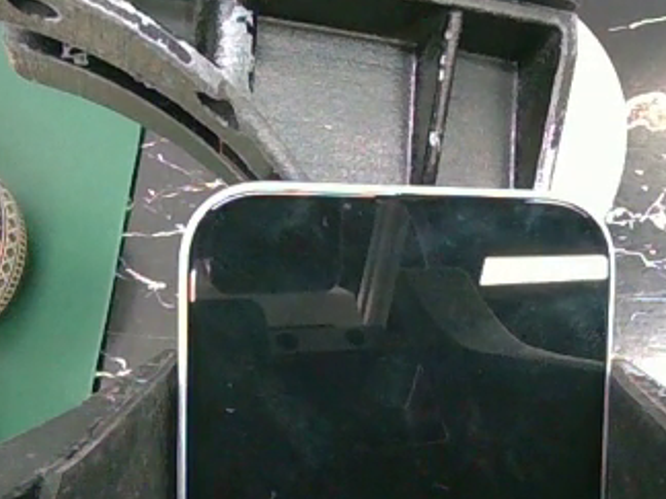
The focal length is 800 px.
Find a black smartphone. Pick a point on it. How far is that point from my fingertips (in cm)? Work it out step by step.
Where the fingertips would meet: at (403, 380), depth ~ 14.9 cm
Black smartphone: at (395, 350), depth ~ 12.6 cm
Forward = object depth - fingertip depth = 12.6 - 14.9 = -2.3 cm
Right of the fingertips ~ -0.1 cm
Down from the fingertips ~ -0.8 cm
Total distance = sqrt(forward**2 + right**2 + down**2) = sqrt((-2.3)**2 + (-0.1)**2 + (-0.8)**2) = 2.4 cm
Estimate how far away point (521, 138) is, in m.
0.156
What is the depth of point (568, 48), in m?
0.146
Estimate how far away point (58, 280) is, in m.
0.445
